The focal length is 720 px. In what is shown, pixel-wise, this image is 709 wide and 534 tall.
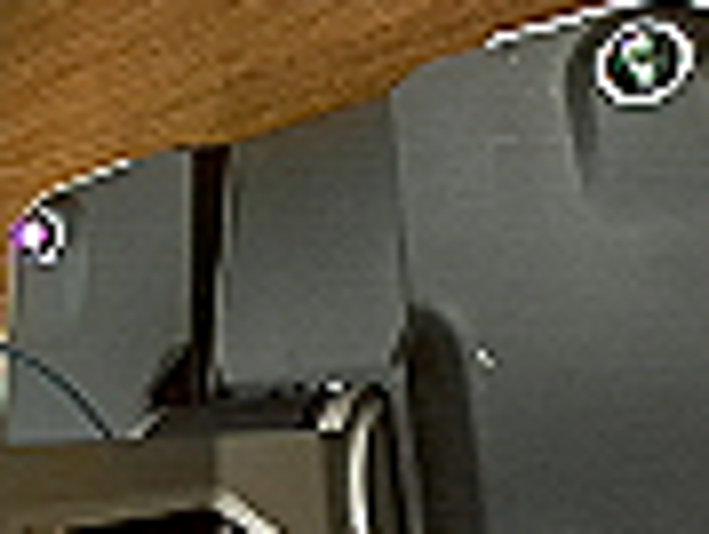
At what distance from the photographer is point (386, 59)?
0.657 meters

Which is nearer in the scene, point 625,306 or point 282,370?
point 625,306

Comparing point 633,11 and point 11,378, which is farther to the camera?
point 11,378

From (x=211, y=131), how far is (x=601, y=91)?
1.307 feet

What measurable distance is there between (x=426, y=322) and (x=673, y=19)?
0.250m

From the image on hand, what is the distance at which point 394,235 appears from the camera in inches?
21.76

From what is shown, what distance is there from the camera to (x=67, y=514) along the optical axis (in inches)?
9.56

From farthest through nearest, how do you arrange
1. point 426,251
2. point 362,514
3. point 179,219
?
point 179,219 > point 426,251 > point 362,514

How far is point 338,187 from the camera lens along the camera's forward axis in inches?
23.64

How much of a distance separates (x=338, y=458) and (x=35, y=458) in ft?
0.616

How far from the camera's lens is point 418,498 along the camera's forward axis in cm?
43.2

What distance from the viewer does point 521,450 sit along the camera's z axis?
45.0cm

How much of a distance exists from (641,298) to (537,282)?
62 millimetres

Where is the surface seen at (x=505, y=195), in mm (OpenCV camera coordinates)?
(101, -48, 484)

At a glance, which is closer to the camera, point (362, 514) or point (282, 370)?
point (362, 514)

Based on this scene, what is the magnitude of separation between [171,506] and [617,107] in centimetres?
35.7

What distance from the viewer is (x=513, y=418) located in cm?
45.5

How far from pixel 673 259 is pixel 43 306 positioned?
1.770ft

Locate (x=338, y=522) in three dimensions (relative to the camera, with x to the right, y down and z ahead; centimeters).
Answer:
(-0.9, 13.7, 38.7)

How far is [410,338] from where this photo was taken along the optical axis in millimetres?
494

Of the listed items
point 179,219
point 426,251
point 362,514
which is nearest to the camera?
point 362,514

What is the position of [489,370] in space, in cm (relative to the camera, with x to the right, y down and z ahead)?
(8.7, 6.7, 46.7)

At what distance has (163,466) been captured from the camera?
0.969 feet
